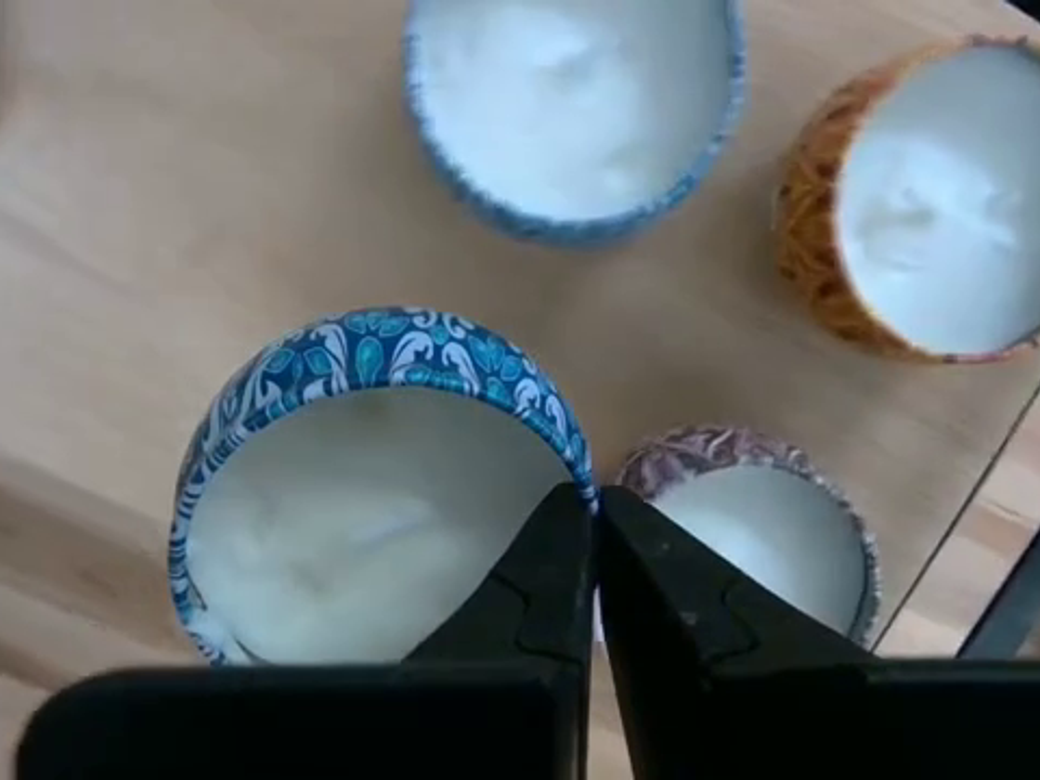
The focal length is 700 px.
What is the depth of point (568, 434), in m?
0.098
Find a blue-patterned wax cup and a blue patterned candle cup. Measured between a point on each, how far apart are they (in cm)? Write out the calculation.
Blue-patterned wax cup: pixel (388, 347), depth: about 8.9 cm
Blue patterned candle cup: pixel (384, 443), depth: about 9.9 cm
Difference across the image: about 1.3 cm
Depth difference = 9.9 - 8.9 = 1.0 cm
Distance = sqrt(difference across the image^2 + depth difference^2) = sqrt(1.3^2 + 1.0^2) = 1.6 cm
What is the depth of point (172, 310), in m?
0.158
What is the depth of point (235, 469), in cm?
9.5
